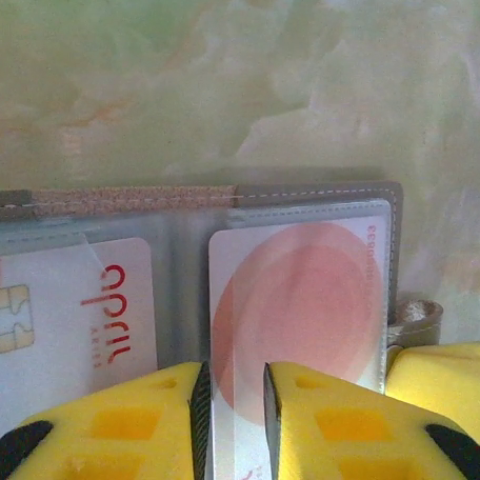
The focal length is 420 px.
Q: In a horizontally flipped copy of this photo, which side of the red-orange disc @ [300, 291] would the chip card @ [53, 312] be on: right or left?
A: Right
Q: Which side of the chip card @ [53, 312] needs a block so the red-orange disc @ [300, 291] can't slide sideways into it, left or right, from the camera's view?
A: Right
